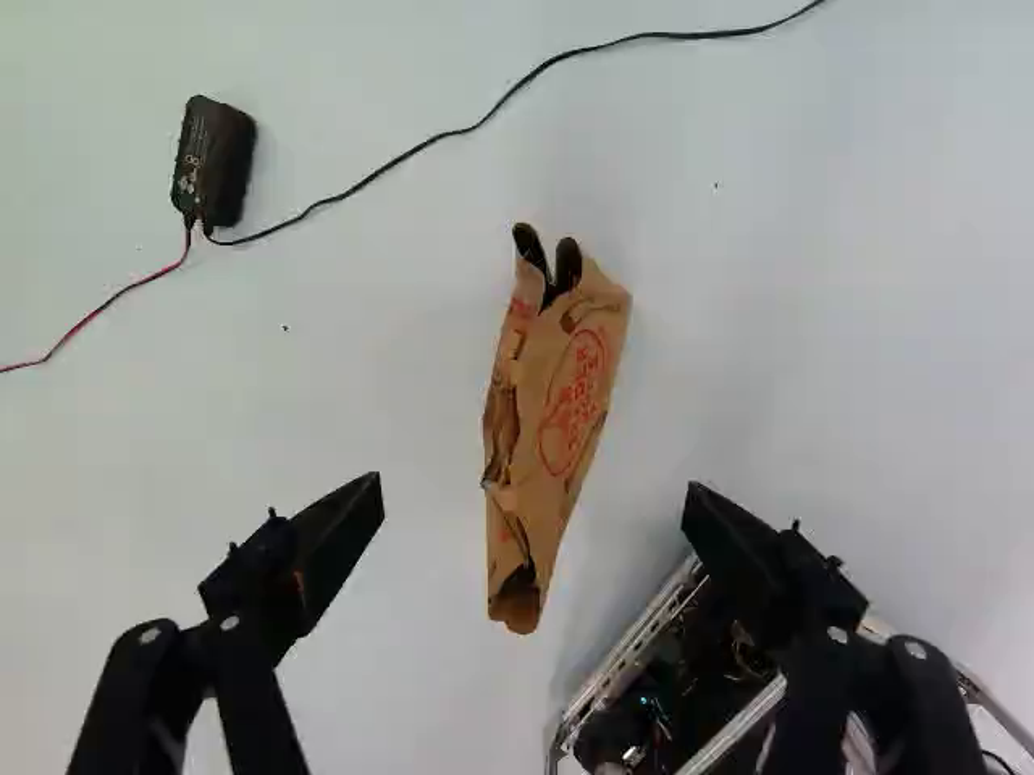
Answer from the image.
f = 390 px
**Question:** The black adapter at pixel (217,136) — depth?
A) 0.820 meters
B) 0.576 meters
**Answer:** B) 0.576 meters

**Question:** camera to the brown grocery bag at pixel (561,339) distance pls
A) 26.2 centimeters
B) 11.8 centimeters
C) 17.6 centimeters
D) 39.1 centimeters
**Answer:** D) 39.1 centimeters

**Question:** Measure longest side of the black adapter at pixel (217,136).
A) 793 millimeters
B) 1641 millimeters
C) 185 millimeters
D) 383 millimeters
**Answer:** C) 185 millimeters

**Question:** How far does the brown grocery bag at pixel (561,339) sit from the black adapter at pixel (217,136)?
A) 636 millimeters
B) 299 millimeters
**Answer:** A) 636 millimeters

